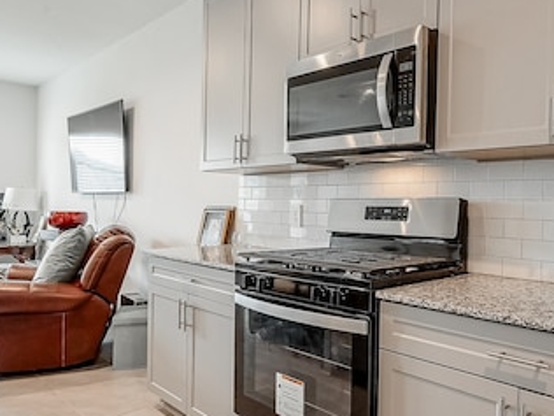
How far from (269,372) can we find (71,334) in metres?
2.07

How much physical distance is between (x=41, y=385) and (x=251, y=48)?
8.25 feet

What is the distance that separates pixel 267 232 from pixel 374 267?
58.3 inches

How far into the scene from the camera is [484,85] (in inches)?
66.2

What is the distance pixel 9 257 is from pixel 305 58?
17.4 ft

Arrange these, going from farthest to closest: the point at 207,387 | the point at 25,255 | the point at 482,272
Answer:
the point at 25,255, the point at 207,387, the point at 482,272

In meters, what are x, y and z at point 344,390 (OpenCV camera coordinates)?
(0.25, 0.64, 1.82)

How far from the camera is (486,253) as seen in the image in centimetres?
203

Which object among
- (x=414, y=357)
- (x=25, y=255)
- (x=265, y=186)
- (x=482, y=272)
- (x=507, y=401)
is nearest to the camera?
(x=507, y=401)

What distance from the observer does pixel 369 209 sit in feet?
7.99

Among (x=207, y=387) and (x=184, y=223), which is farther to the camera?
(x=184, y=223)

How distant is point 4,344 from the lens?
11.8 feet

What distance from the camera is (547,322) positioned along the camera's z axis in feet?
4.12

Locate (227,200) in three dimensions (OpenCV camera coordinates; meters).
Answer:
(-0.33, -0.06, 3.63)

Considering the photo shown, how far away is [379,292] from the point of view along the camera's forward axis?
1.71m

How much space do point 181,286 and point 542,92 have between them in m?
2.02

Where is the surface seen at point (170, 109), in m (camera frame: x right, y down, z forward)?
(-0.83, -0.80, 4.21)

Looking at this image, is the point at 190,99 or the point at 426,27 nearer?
the point at 426,27

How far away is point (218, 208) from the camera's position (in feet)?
12.0

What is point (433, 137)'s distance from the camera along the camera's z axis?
187cm

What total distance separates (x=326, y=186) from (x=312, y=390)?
1177 mm

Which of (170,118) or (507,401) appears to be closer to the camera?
(507,401)

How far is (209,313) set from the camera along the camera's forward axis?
259 centimetres
